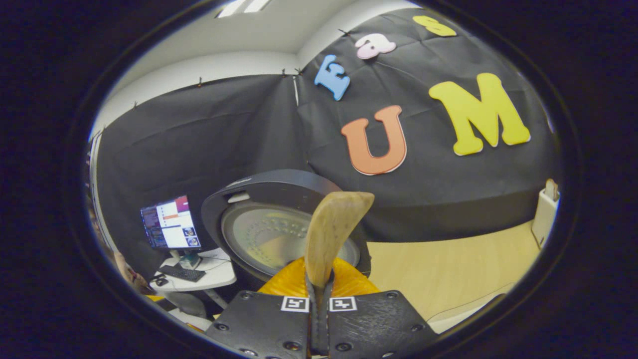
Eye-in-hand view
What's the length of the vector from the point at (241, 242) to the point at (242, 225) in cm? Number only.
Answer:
4.2
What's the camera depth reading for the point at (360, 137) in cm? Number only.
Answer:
77.8
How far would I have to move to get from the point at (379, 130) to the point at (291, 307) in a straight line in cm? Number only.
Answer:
80.5
